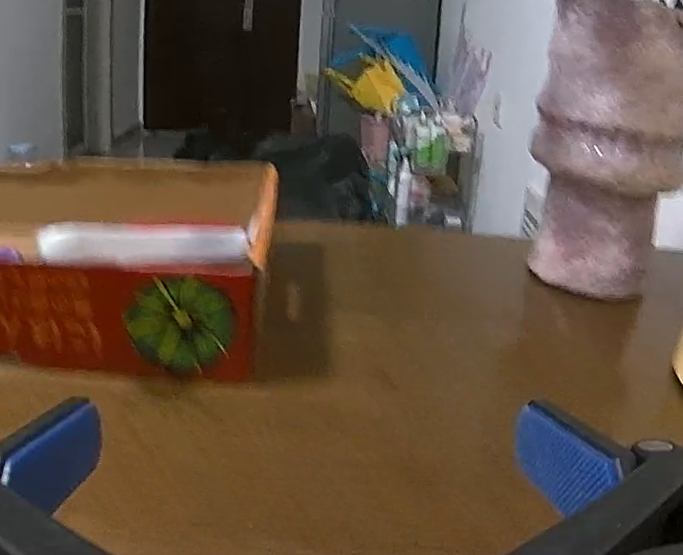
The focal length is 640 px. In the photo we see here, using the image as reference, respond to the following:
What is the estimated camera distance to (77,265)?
308 mm

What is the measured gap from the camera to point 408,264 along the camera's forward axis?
1.767 feet

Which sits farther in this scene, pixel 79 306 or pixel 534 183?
pixel 534 183

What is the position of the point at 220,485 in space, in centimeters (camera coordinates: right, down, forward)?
(-5.2, 9.2, 27.0)

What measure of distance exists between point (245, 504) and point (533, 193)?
1.312 m

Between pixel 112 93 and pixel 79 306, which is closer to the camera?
pixel 79 306

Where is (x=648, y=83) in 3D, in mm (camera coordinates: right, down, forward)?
(225, -139, 415)

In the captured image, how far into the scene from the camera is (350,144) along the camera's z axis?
1580 millimetres

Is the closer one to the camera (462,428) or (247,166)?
(462,428)

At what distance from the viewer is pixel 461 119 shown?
6.462 feet

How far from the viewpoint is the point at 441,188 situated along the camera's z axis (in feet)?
6.706

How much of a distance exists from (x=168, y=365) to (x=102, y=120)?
3862mm

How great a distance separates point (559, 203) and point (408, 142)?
4.874 ft

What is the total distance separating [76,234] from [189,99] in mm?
4630

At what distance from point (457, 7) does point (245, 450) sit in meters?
2.458

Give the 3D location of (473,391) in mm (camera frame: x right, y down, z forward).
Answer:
(75, 65, 358)

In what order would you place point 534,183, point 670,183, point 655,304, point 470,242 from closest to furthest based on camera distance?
point 670,183 → point 655,304 → point 470,242 → point 534,183

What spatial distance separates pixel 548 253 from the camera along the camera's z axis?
0.515m

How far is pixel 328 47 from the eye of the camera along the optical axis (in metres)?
2.901

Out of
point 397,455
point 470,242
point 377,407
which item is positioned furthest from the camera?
point 470,242

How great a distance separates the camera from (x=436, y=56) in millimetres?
2876

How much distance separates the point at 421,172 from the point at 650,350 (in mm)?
1597

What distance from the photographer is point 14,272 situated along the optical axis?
308 millimetres
